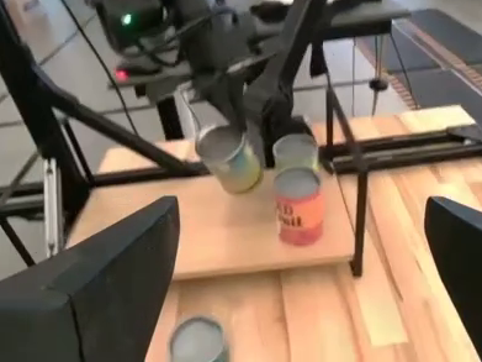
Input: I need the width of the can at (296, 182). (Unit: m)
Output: roughly 0.058 m
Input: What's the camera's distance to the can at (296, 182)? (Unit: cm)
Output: roughly 50.9 cm
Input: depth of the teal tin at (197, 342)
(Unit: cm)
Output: roughly 44.7 cm
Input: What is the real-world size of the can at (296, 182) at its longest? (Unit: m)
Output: roughly 0.099 m
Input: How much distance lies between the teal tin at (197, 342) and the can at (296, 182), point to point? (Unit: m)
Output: roughly 0.217 m
